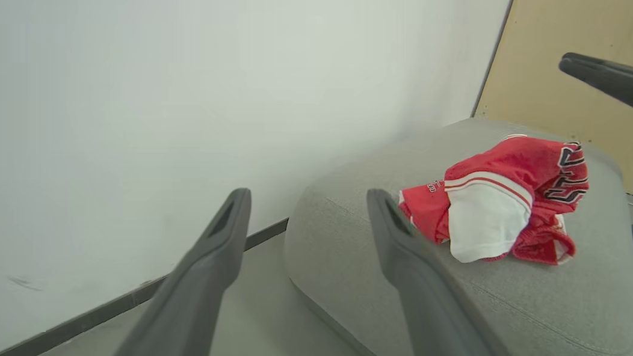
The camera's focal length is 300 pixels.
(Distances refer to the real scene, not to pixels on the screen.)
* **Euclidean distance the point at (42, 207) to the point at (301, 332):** 22.7 inches
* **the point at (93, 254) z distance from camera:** 23.7 inches
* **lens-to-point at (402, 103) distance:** 49.8 inches
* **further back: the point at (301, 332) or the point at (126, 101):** The point at (301, 332)
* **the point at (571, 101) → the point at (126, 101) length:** 72.9 inches
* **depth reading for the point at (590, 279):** 16.3 inches
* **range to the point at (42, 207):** 19.8 inches
